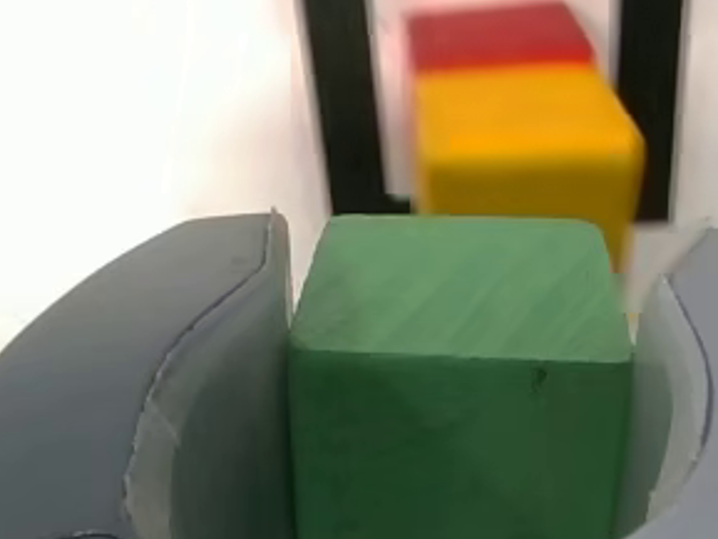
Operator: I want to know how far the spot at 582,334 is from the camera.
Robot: Maybe 4.4 inches.
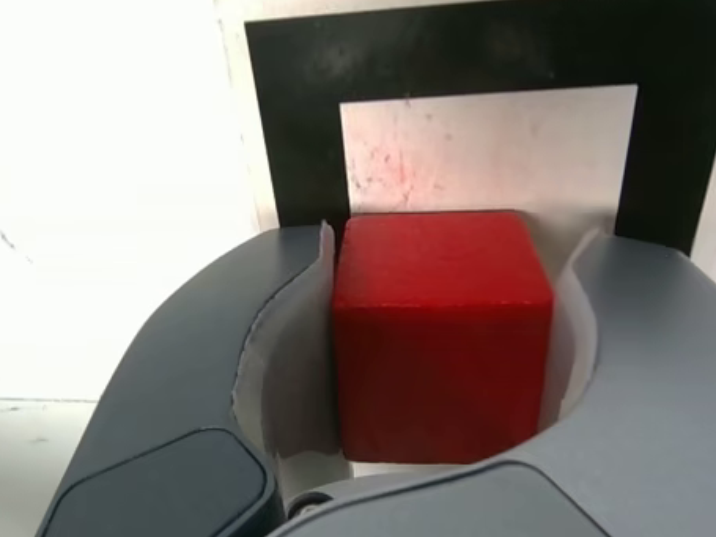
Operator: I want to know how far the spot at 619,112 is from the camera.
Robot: Maybe 5.2 inches.
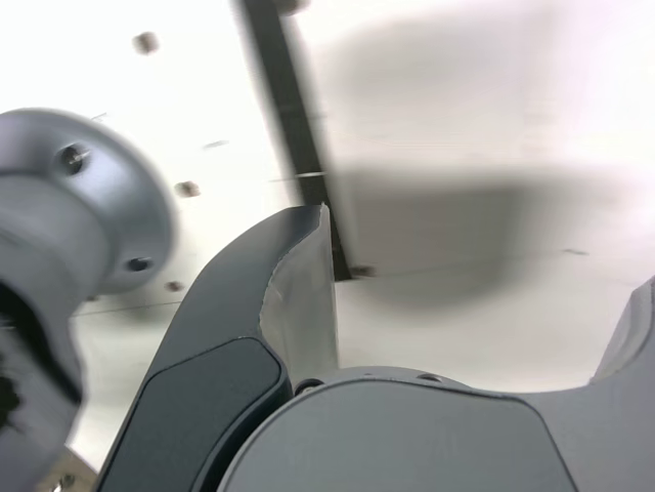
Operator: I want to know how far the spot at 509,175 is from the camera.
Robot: Maybe 7.3 inches.
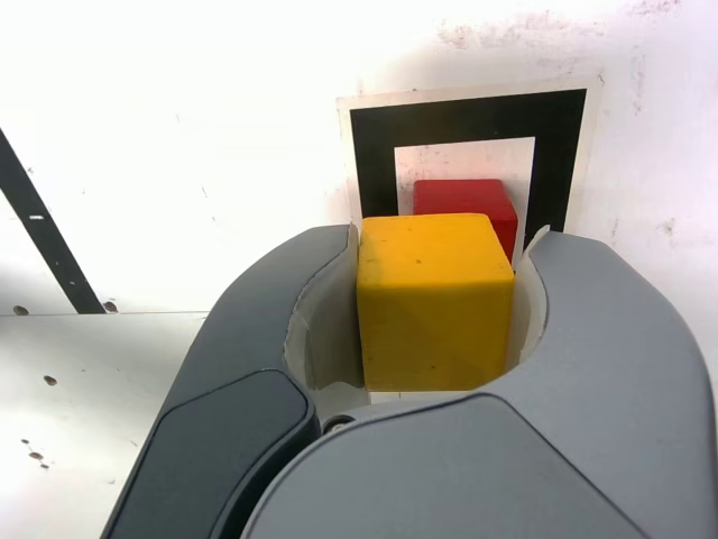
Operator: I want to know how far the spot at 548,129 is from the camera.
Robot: Maybe 7.4 inches.
